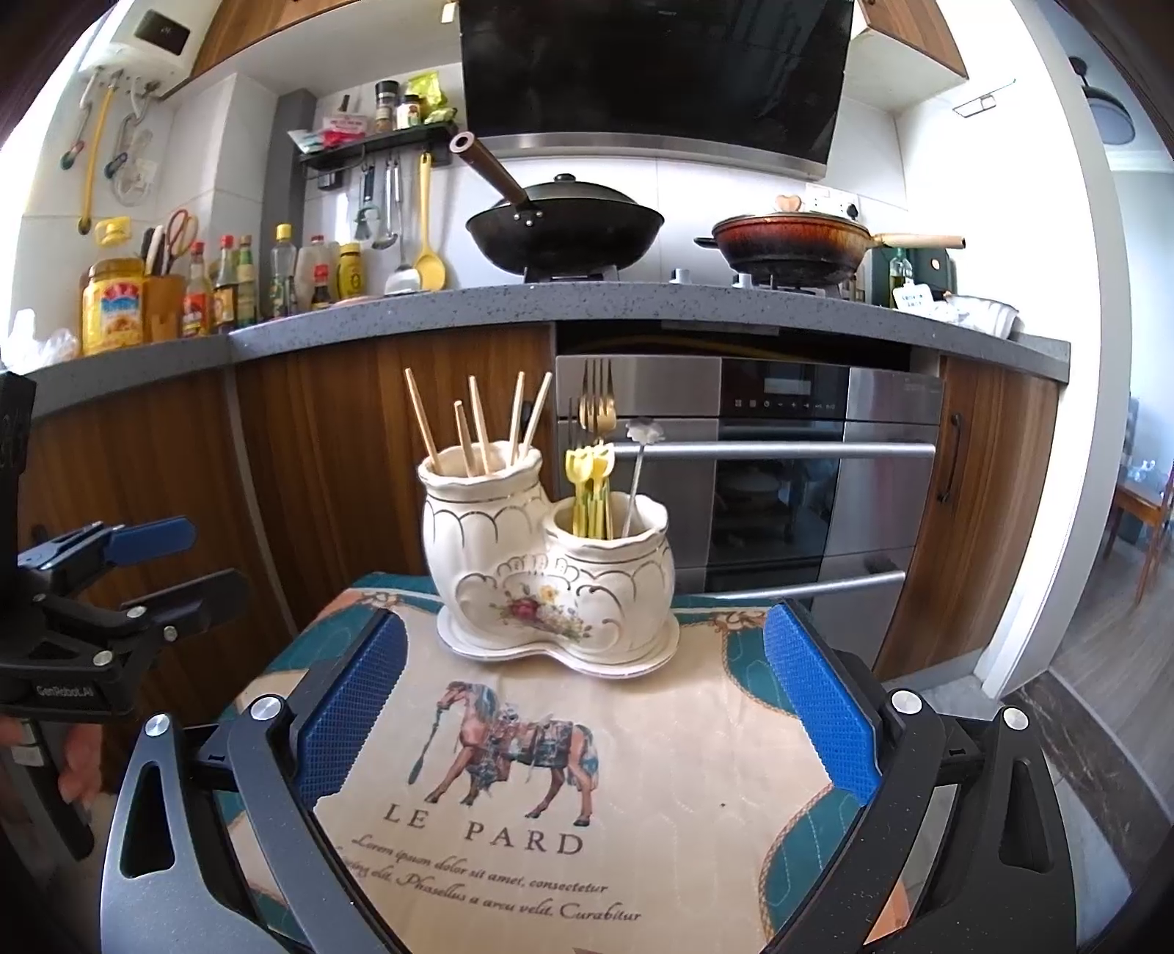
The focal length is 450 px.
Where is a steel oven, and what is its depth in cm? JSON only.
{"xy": [789, 475], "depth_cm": 56.9}
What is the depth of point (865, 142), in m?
0.845
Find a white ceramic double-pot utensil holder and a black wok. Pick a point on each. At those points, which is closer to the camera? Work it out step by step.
White ceramic double-pot utensil holder: pixel (523, 588), depth ≈ 28.2 cm
Black wok: pixel (564, 227), depth ≈ 61.9 cm
Depths: 28.2 < 61.9
Closer to the camera: white ceramic double-pot utensil holder
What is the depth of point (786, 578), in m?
0.630
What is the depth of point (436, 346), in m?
0.500
